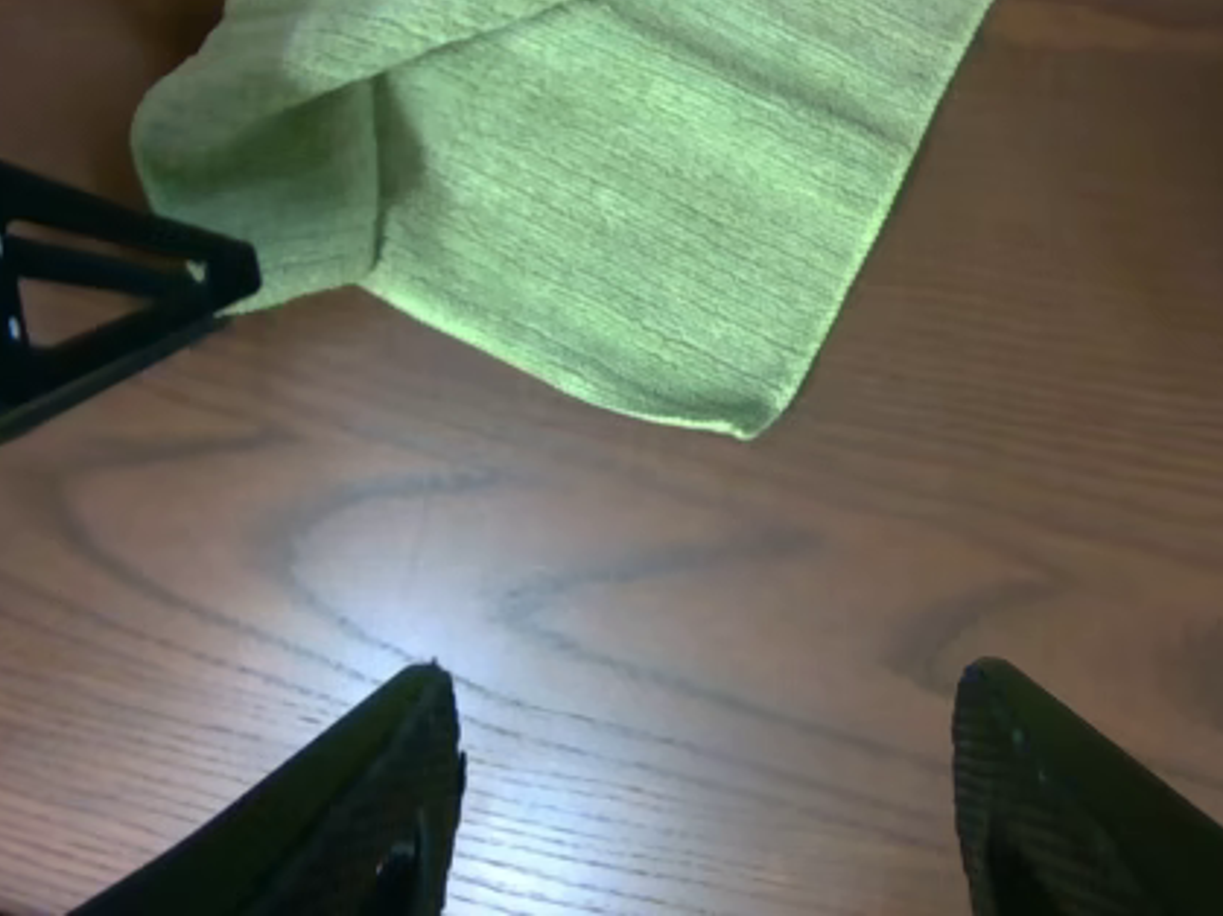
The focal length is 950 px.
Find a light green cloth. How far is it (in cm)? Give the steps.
Position in the image: (550, 100)
Endpoints: (135, 151), (912, 151)
Size in the image = 912 - 135 = 777 px
True size ≈ 26.2 cm
Distance from the camera = focal length × true size / size in the image = 950 × 26.2 / 777 = 32.0 cm
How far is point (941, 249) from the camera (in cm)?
32.6
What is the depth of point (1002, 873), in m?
0.083
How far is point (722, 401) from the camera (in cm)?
32.9
